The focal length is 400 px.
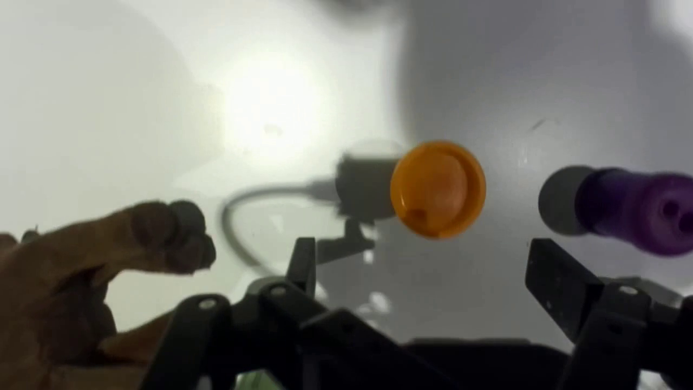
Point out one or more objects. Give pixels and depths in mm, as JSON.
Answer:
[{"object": "orange tub", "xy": [437, 190], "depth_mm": 211}, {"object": "purple container", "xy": [644, 210], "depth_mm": 214}, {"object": "plush", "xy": [71, 271], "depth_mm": 221}]

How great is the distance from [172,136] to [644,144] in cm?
30.9

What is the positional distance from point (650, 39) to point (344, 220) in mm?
226

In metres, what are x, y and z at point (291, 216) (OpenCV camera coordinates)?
(-0.038, 0.013, 0.267)

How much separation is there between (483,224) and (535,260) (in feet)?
0.387

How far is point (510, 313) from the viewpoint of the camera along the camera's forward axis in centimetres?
28.1

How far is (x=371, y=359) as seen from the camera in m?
0.082

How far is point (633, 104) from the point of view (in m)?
0.259

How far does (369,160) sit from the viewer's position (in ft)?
0.858

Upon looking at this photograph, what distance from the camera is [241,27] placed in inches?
9.65

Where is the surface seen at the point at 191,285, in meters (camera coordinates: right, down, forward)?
(-0.107, 0.060, 0.273)

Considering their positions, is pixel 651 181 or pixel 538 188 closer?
pixel 651 181

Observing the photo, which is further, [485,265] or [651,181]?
[485,265]

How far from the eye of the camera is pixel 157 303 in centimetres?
27.4

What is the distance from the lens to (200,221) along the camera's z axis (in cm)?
26.3

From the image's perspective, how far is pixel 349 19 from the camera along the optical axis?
0.807 feet

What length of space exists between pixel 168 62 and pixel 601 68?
0.900ft
